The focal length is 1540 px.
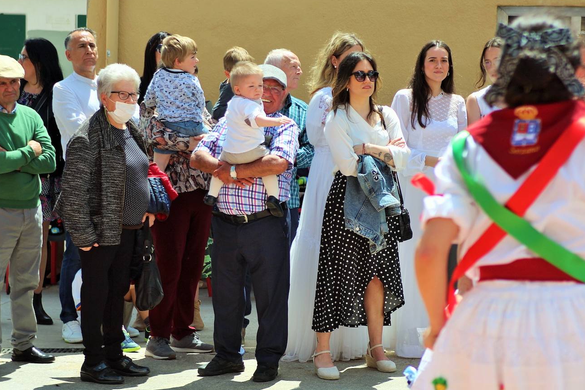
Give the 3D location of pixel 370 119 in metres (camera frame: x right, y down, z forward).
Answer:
(0.52, -0.51, 10.30)

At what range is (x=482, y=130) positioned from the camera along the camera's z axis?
16.2 feet

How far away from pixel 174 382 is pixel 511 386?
5.42 metres

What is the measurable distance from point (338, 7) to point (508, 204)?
11.7 meters

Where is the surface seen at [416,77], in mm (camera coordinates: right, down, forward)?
(930, -879, 11500)

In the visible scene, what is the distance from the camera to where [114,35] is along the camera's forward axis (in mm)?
16401

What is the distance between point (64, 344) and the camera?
38.6 ft

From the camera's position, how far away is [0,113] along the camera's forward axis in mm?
10270

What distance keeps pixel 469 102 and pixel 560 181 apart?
7.02m

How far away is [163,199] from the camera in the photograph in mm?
10061

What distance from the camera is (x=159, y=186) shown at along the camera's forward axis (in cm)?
1012

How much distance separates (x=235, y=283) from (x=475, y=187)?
5406mm

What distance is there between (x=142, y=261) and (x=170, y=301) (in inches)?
44.0

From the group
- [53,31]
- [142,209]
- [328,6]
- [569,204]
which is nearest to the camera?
[569,204]

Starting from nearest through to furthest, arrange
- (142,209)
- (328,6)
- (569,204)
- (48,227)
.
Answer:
(569,204) → (142,209) → (48,227) → (328,6)

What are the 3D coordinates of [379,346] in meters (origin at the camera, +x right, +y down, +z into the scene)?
(0.59, 1.02, 10.45)

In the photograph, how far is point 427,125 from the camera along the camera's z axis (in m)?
11.2

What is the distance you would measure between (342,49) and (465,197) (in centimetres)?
644

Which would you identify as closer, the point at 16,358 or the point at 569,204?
the point at 569,204

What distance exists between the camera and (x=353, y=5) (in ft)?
53.4

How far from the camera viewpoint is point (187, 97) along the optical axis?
10.9 metres

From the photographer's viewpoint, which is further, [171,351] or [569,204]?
[171,351]

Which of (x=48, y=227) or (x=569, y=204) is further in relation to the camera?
(x=48, y=227)
